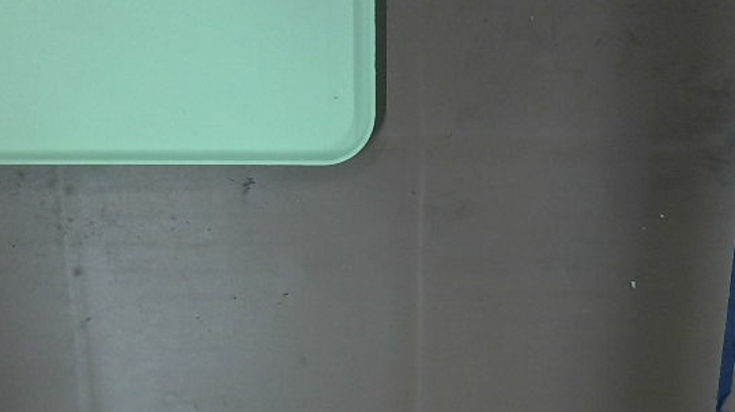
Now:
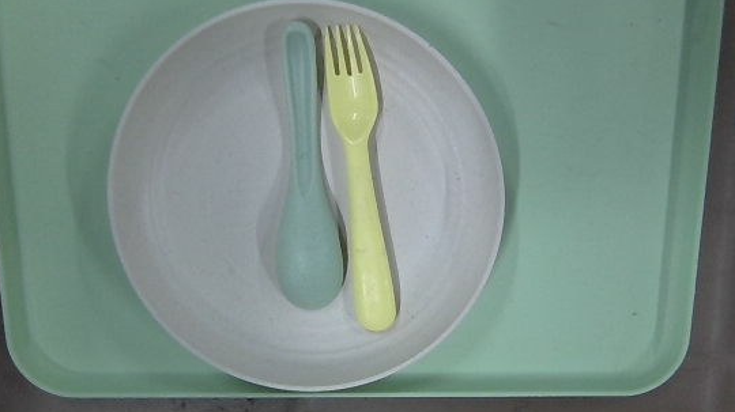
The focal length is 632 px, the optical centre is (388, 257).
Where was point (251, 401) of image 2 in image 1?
[21, 175]
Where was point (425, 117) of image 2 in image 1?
out of view
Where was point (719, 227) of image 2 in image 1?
[401, 20]
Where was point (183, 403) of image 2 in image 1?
out of view
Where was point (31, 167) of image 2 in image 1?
out of view
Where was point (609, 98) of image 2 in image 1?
out of view
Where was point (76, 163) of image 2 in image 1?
out of view
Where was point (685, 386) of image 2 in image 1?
[387, 164]
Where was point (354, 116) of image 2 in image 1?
out of view
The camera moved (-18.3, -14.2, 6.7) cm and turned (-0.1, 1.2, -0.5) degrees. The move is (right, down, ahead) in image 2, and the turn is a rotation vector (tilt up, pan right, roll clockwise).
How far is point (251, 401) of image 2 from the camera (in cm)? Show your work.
Same point in image 1: (21, 175)
Lens distortion: small
Without the rotation = (21, 175) rotated by (0.1, -1.2, 0.5) degrees = (4, 170)
Parallax in x = 4 − 251 = -247 px
Pixels from centre = 4 − 388 = -384 px
Depth = (focal length × move right − pixels from centre × move ahead) / parallax = (632 × (-18.3) − (-384) × 6.7) / (-247) = (-11565.6 − (-2572.8)) / (-247) = -8992.8 / (-247) = 36.4 cm
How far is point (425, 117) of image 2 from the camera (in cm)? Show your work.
Same point in image 1: out of view, so can't triangulate
Depth ≈ 33.1 cm
